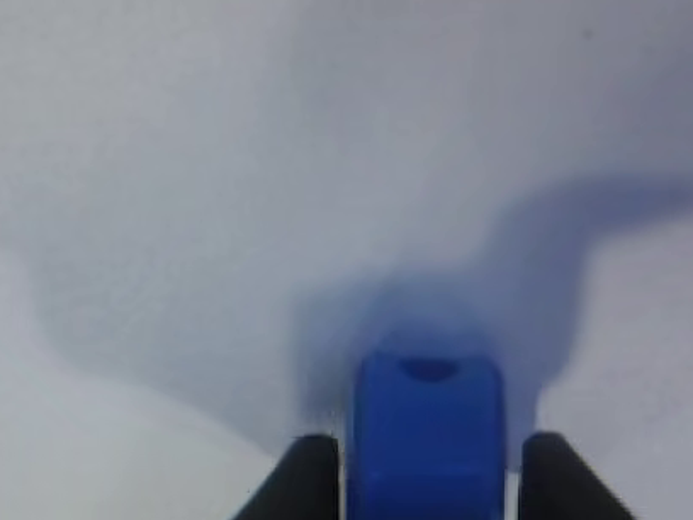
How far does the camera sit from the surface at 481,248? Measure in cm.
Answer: about 11.6 cm
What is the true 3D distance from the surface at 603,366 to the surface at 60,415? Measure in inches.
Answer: about 3.2 in
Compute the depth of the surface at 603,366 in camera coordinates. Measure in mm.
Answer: about 121 mm
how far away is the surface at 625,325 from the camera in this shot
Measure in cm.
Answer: about 11.8 cm
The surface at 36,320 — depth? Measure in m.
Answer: about 0.126 m
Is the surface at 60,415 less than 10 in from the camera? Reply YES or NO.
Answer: YES
